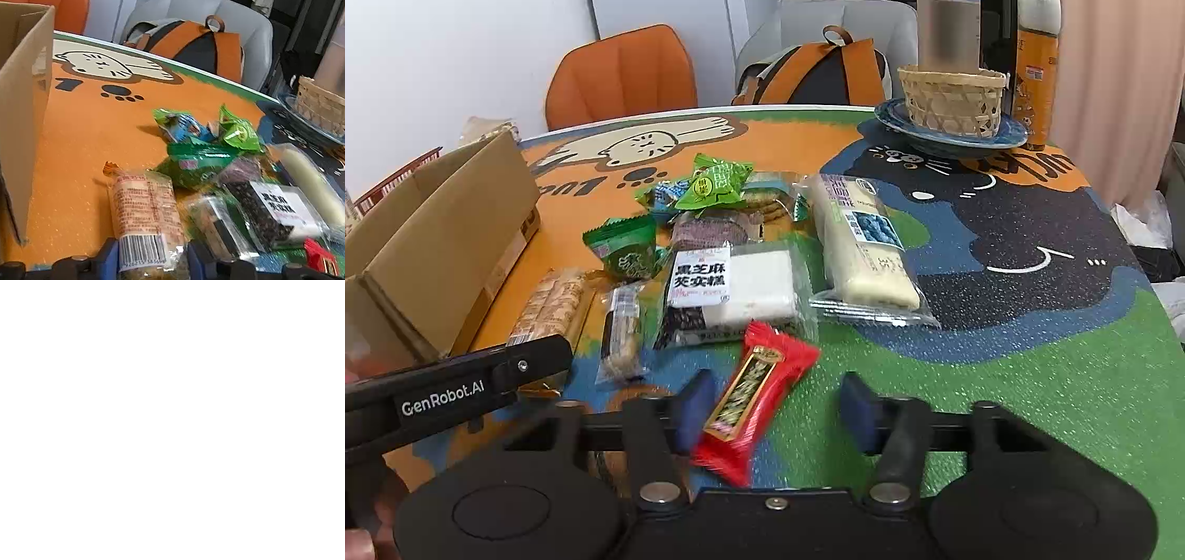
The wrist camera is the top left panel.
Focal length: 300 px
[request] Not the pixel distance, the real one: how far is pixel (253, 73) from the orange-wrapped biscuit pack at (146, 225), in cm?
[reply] about 75.8 centimetres
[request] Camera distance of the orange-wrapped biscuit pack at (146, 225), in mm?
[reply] about 154 millimetres
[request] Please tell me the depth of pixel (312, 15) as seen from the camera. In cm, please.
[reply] about 267.5 centimetres
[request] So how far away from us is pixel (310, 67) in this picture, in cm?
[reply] about 167.6 centimetres
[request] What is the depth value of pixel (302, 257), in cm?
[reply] about 20.0 centimetres
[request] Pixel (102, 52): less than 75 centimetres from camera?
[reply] yes
